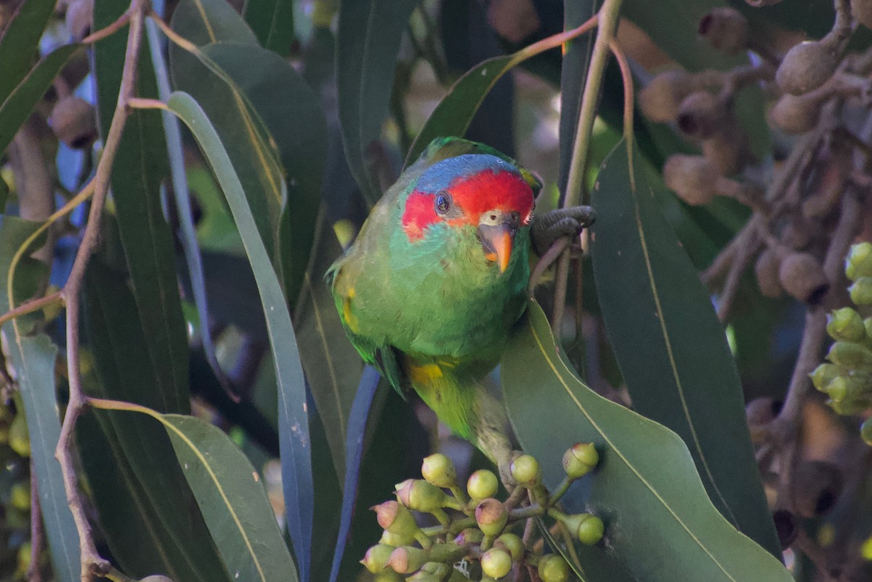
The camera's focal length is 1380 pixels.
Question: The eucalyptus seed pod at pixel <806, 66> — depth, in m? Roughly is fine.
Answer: 0.36 metres.

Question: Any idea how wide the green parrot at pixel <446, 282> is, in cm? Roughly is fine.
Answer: 7 centimetres.

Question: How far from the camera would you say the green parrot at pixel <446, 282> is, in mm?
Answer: 341 millimetres.

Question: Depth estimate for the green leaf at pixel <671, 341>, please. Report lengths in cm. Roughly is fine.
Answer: 35 centimetres.

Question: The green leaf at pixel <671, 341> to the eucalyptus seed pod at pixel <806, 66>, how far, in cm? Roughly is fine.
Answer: 8 centimetres.

